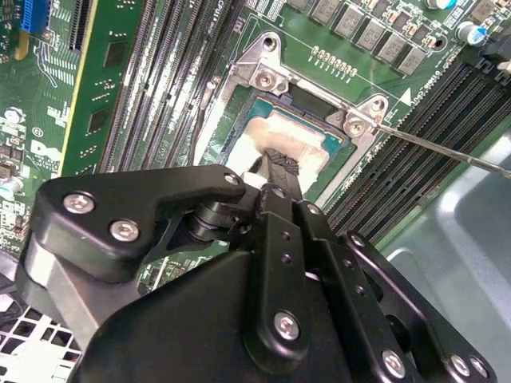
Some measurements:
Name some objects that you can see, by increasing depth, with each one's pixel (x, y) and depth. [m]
- green motherboard: [87, 86], 0.112 m
- thin metal rod: [456, 155], 0.154 m
- white perforated metal grille: [34, 348], 0.227 m

